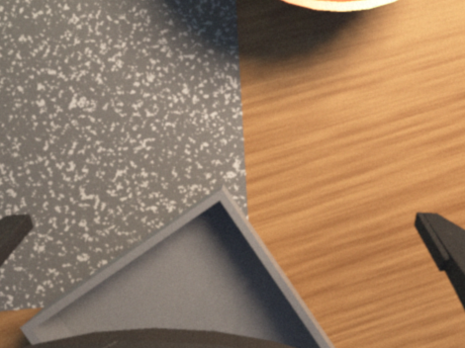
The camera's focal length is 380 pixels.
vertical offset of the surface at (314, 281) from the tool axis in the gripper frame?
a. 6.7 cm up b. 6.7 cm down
b
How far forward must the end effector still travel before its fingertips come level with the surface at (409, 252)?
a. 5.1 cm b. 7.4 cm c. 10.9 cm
a
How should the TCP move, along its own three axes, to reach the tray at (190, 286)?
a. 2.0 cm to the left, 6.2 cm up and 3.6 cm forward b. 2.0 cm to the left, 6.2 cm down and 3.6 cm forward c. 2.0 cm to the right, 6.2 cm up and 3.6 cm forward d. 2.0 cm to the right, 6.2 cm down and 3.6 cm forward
b
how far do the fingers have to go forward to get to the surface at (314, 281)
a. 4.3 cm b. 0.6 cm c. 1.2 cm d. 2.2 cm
a
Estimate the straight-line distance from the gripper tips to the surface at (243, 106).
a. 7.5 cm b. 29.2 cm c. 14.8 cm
a
